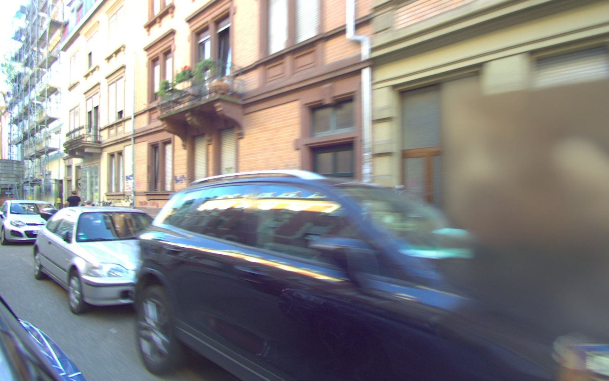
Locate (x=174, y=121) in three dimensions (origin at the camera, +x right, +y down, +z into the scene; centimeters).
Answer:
(-421, -221, 1064)

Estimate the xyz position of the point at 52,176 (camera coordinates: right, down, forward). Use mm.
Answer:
(-18062, -905, 23147)

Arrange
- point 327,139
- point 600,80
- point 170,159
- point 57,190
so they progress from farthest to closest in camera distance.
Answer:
point 57,190 > point 170,159 > point 327,139 > point 600,80

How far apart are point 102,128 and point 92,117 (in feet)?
6.22

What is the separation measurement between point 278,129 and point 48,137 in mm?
23712

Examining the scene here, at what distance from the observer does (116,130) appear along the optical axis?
1528 cm

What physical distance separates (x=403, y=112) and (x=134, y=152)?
11941 millimetres

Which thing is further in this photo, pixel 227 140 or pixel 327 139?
pixel 227 140

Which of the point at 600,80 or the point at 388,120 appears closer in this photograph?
the point at 600,80

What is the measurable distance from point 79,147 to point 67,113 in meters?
6.94

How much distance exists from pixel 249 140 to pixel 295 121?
1708 mm

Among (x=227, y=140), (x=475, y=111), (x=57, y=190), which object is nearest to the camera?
(x=475, y=111)

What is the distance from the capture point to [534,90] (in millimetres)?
4687

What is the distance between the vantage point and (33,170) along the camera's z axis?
24074 millimetres

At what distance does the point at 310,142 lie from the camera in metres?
7.33

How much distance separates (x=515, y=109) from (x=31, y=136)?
33.7 metres

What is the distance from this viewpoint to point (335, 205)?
10.00 feet

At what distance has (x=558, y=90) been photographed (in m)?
4.67

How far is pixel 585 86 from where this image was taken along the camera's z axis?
452cm

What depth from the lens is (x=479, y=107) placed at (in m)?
5.30

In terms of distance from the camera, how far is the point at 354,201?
176cm

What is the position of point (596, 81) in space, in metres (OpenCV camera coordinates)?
(4.15, -1.47, 4.43)

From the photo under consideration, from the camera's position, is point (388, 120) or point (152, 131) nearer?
point (388, 120)
